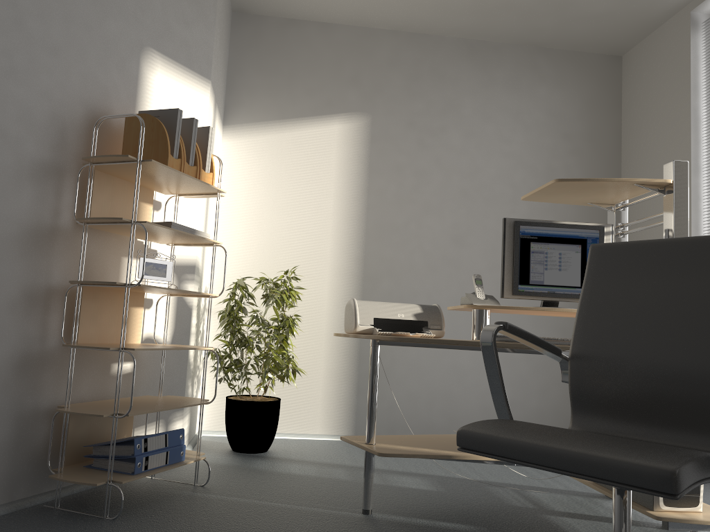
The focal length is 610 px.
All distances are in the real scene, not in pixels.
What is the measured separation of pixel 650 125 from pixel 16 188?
4000mm

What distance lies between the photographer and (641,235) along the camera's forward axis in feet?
14.4

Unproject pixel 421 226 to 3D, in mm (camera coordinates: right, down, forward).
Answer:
(480, -289, 4453)

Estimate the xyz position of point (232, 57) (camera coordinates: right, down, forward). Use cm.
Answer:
(-88, -150, 440)

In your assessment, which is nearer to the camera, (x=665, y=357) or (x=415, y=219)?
(x=665, y=357)

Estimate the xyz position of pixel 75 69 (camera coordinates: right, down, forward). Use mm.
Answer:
(-1183, -831, 2600)

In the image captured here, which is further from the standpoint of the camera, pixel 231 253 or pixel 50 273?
pixel 231 253

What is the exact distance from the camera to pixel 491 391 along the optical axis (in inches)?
62.1

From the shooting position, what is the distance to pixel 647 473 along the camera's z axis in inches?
43.0

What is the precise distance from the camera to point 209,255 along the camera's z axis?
13.3 feet

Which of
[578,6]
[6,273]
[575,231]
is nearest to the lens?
[6,273]

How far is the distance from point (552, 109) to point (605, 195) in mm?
1940

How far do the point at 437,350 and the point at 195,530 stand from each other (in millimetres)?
2478

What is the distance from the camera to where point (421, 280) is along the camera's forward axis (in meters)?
4.41

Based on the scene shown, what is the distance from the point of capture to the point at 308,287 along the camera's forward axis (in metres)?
4.31

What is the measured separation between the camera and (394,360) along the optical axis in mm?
4331

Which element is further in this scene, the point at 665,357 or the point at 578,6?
the point at 578,6

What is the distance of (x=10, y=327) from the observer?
2.32 metres

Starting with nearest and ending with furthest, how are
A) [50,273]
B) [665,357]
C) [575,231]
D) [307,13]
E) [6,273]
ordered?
1. [665,357]
2. [6,273]
3. [50,273]
4. [575,231]
5. [307,13]

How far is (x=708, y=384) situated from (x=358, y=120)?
339 cm

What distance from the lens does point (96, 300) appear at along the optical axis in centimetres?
264

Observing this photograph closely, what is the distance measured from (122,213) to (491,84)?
3.00 metres

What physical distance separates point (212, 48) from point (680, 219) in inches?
104
